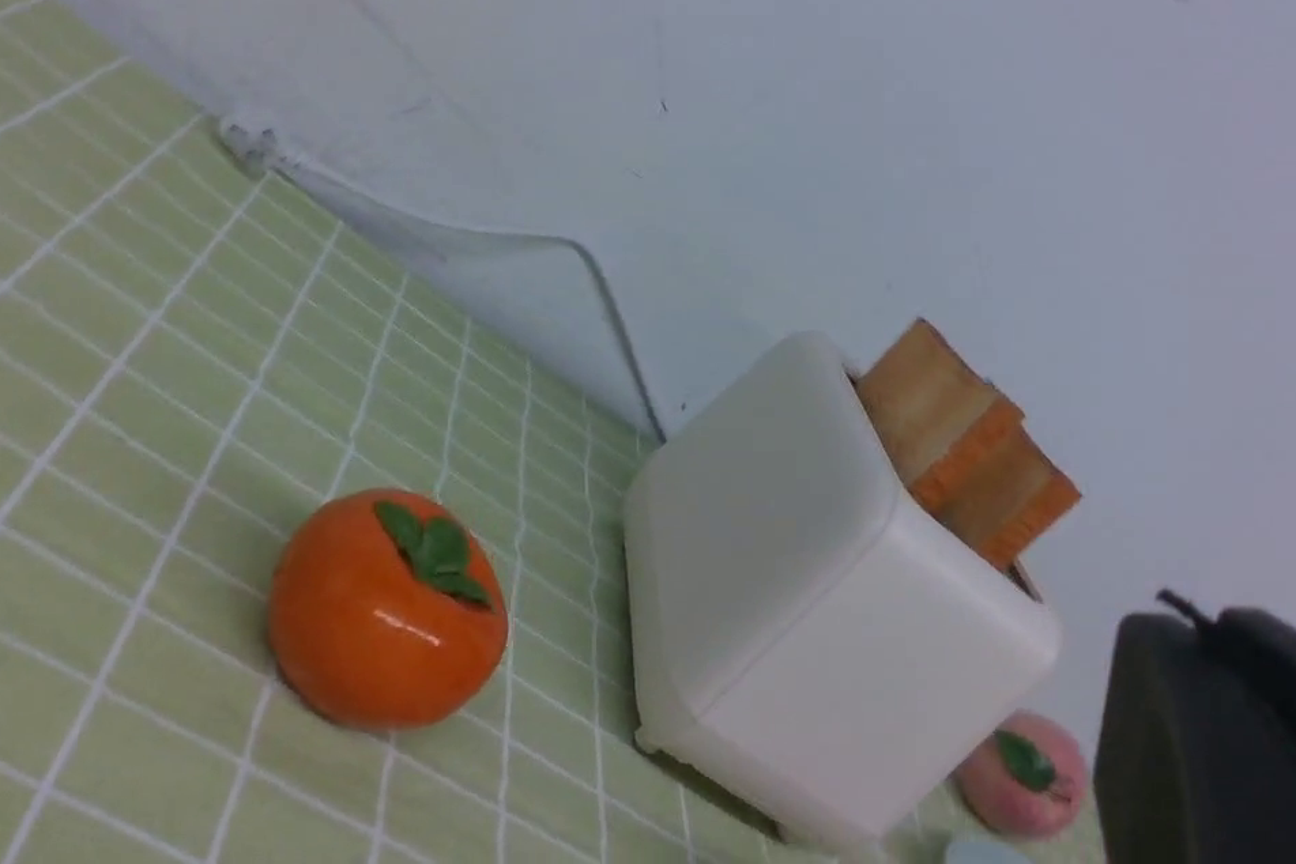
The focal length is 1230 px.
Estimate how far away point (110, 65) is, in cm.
65.2
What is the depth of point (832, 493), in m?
0.501
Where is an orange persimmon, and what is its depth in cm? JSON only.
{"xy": [385, 600], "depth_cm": 38.8}
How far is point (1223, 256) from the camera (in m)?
0.863
